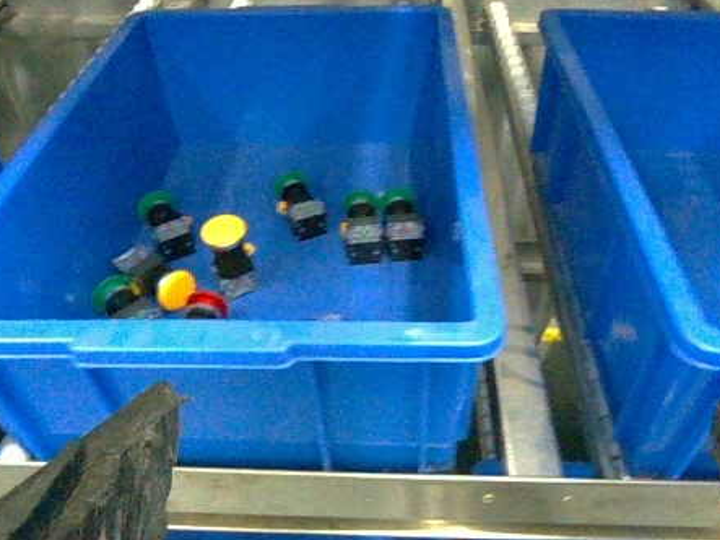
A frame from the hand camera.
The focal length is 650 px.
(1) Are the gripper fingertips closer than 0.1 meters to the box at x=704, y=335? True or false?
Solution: false
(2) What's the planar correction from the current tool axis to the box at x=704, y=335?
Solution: right 0.175 meters, down 0.147 meters
